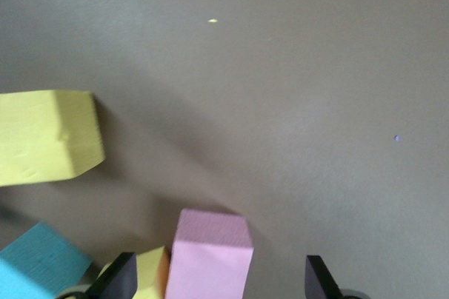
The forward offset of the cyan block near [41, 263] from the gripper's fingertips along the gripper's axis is 58 mm.
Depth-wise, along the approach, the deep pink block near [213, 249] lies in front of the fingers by 49 mm.
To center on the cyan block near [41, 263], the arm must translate left.
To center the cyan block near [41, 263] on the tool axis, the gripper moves 146 mm left and 24 mm down.
